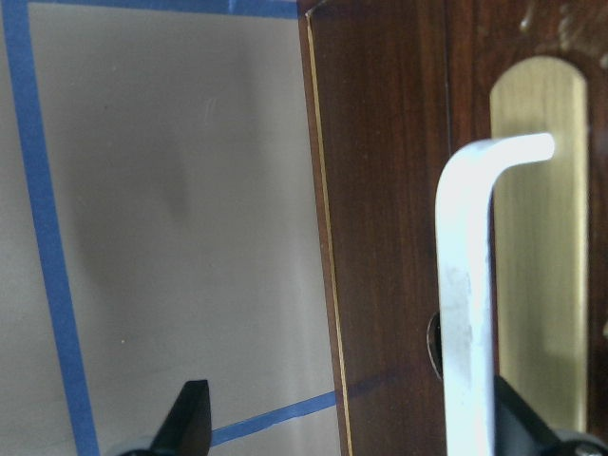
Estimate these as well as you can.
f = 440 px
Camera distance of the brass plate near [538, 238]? 129 mm
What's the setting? It's a close view of a dark wooden surface with a handle fitted to it, beside a plain grey surface marked with blue lines.
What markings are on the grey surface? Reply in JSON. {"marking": "lines", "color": "blue"}
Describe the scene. A pale, curved handle stands out in front of a gold-coloured plate on dark brown wood. To the left is a plain grey surface with blue lines across it. Dark gripper fingers show at the bottom edge.
